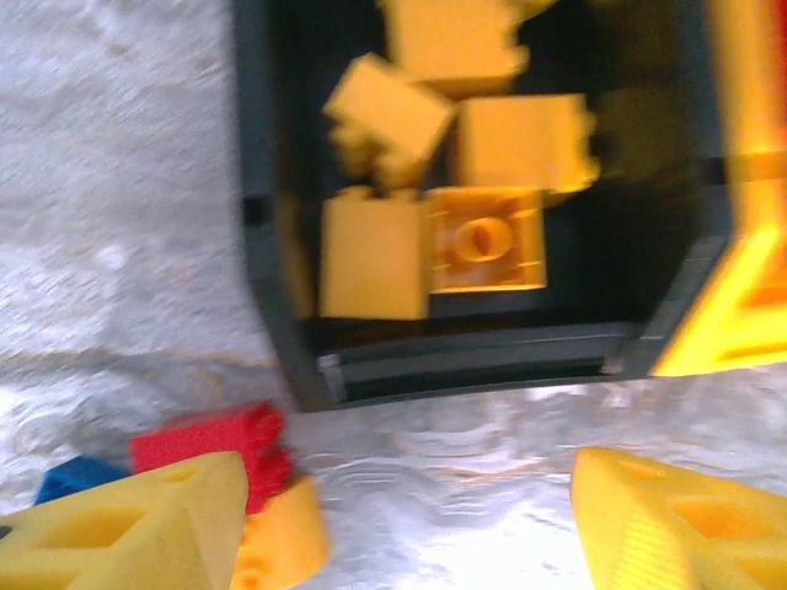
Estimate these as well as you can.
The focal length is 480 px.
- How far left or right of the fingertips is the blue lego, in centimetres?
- 11.3 cm left.
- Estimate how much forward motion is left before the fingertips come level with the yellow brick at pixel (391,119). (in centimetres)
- Approximately 8.3 cm.
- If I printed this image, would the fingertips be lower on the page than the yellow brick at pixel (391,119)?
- Yes.
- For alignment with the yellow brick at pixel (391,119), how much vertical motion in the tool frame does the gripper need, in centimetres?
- 5.7 cm up.
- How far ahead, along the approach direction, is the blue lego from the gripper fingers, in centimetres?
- Approximately 5.4 cm.
